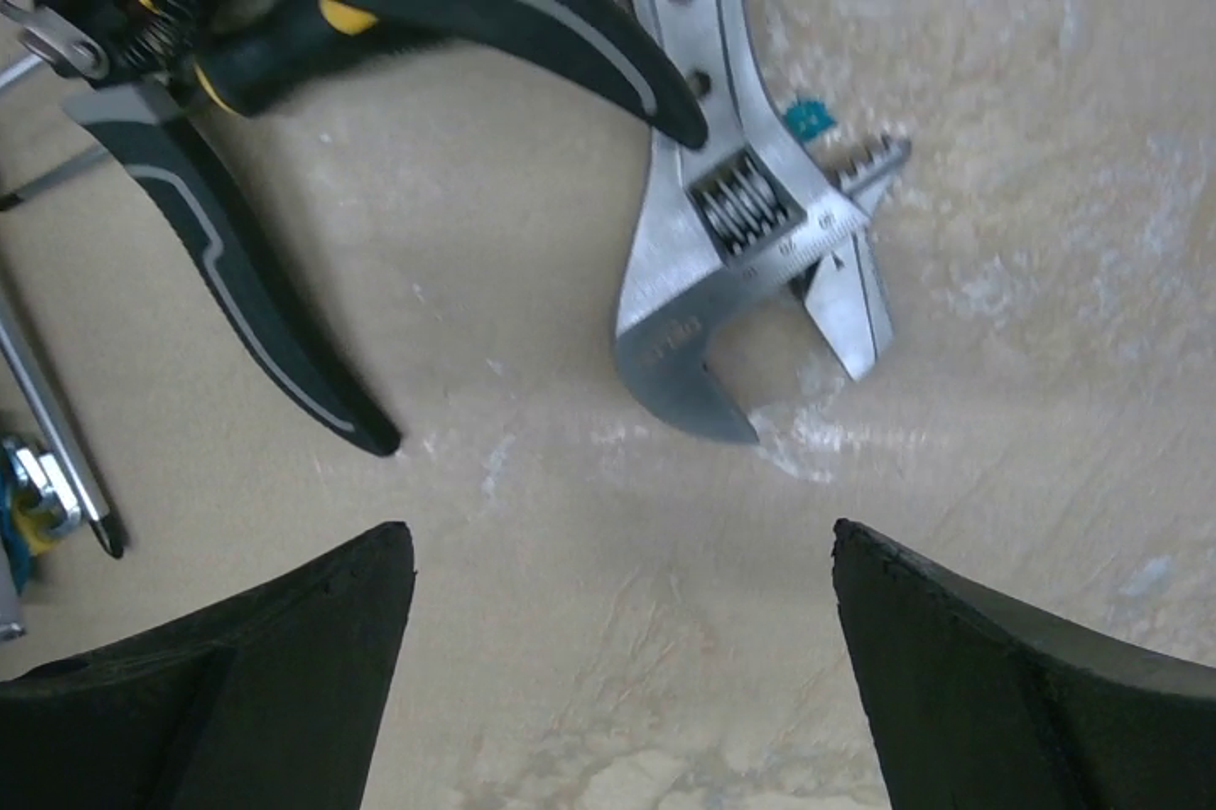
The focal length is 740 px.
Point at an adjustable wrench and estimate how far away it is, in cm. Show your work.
Position in the image: (750, 232)
Edges: (641, 215), (865, 229)
Apparent span = sqrt((865 - 641)^2 + (229 - 215)^2) = 224 px
True span ≈ 5.0 cm
Depth = focal length * true span / apparent span = 740 * 5.0 / 224 = 16.5 cm
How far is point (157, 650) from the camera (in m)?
0.079
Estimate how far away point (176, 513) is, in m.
0.215
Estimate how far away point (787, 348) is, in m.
0.189
